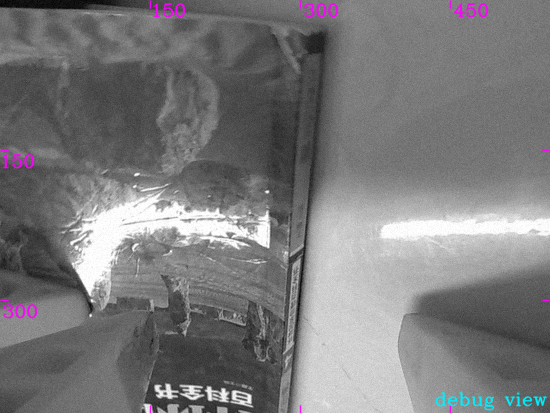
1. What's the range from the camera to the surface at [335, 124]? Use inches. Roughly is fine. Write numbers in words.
Three inches
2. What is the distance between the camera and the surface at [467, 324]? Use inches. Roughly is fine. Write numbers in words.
Three inches
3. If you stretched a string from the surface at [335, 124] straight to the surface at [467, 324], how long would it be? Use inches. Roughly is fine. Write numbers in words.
Two inches
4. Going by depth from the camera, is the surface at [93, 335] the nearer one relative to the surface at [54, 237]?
Yep
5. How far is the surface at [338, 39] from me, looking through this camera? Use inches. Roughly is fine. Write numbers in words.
Three inches
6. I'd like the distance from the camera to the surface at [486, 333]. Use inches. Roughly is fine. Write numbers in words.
Three inches
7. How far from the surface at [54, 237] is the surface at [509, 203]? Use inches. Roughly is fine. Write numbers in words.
Six inches
